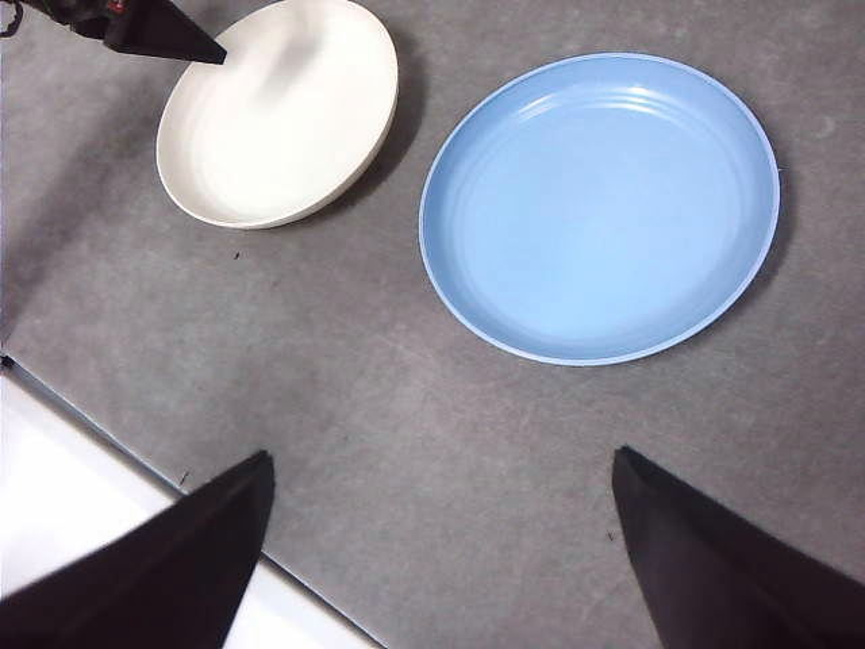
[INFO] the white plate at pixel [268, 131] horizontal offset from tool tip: left: 135 mm
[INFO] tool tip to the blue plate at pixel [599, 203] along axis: 266 mm
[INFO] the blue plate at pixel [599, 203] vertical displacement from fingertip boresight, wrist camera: up: 6 mm
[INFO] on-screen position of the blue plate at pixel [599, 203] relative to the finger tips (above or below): above
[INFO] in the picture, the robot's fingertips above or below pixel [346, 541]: above
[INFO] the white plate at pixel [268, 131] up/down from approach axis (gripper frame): up: 39 mm
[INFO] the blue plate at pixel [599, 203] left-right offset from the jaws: right: 94 mm
